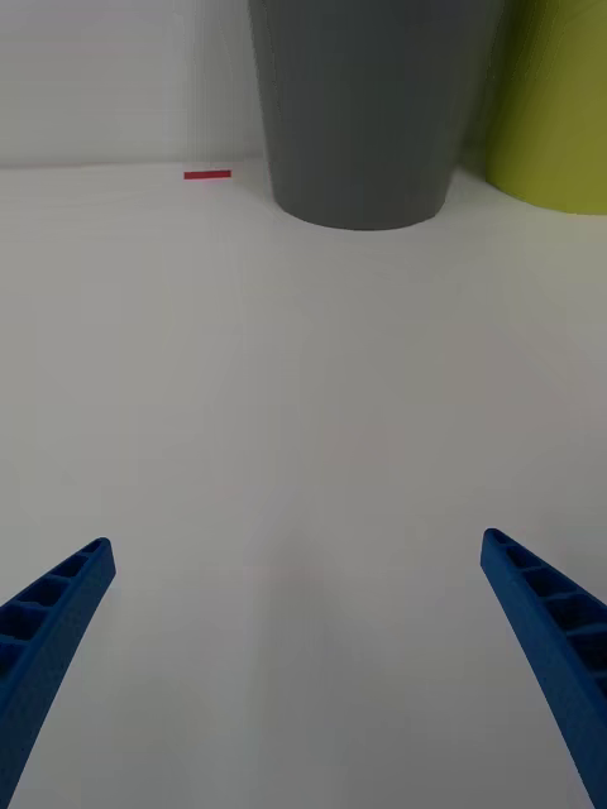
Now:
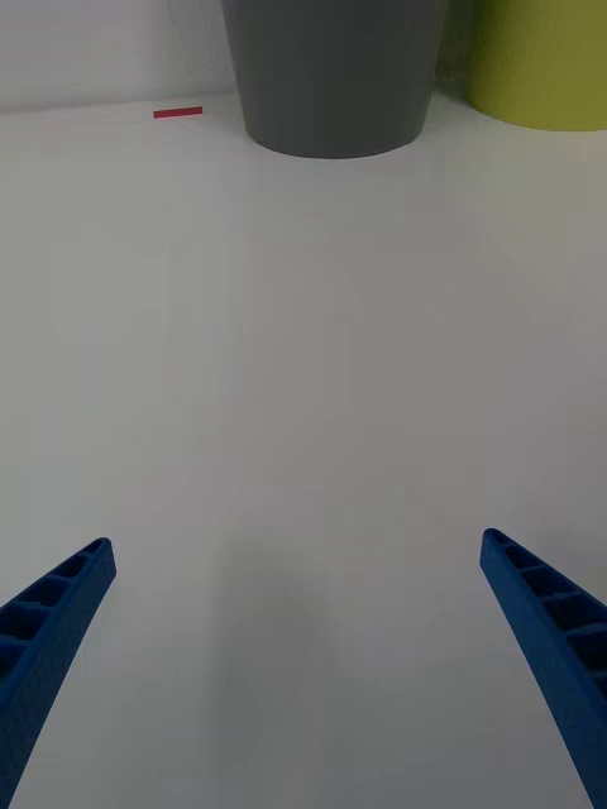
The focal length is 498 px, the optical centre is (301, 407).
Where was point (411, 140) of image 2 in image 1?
[432, 215]
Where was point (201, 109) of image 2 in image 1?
[230, 173]
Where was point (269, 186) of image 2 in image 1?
[293, 253]
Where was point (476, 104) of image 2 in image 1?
[495, 183]
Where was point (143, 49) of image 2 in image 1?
[179, 116]
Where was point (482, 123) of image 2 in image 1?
[501, 201]
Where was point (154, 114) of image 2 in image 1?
[185, 175]
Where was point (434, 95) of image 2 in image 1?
[456, 172]
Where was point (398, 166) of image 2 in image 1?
[420, 239]
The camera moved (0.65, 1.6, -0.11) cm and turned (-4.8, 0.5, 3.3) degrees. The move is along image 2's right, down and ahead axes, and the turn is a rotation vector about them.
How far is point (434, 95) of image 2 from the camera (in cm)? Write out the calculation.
In image 1: (456, 172)
Lens distortion: small
Without the rotation = (456, 172) rotated by (4.8, -0.5, -3.3) degrees = (443, 111)
Parallax in y = 111 - 95 = 16 px
Pixels from centre = 111 - 407 = -296 px
Depth = (focal length * move down - pixels from centre * move ahead) / parallax = (498 * 1.6 - (-296) * (-0.11)) / 16 = (796.8 - 32.56) / 16 = 764.24 / 16 = 47.8 cm
